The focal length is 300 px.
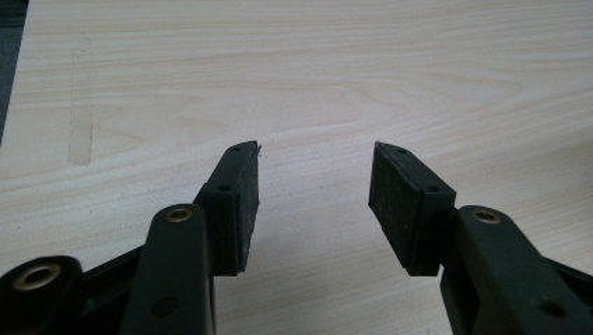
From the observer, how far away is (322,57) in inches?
7.58

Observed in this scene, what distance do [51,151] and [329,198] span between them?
5.13 inches

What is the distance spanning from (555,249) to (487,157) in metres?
0.056

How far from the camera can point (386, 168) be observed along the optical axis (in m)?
0.099

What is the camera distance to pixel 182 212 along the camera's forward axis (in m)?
0.075

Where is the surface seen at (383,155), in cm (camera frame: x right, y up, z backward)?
(2.9, 0.4, -10.1)

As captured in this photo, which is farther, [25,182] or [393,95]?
[393,95]

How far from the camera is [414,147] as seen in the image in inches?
6.63

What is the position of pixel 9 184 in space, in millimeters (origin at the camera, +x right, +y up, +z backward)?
(-122, -7, -128)

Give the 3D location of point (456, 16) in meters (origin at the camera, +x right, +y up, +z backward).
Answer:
(0.126, 0.120, -0.237)

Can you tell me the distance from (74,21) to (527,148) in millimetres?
280

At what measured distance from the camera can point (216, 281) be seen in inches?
4.82

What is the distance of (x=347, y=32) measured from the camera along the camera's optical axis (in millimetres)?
208

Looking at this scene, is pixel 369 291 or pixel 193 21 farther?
pixel 193 21

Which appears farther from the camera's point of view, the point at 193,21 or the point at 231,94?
the point at 193,21

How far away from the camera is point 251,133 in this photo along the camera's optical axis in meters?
0.158

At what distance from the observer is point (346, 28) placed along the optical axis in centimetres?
21.0

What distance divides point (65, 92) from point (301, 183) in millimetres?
129

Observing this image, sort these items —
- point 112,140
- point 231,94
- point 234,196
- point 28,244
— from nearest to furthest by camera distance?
point 234,196 < point 28,244 < point 112,140 < point 231,94

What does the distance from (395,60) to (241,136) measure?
118 millimetres

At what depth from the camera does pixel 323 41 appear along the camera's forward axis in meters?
0.200

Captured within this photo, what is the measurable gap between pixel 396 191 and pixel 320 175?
6.3 centimetres

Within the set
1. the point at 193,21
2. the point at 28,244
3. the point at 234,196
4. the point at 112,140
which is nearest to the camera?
the point at 234,196
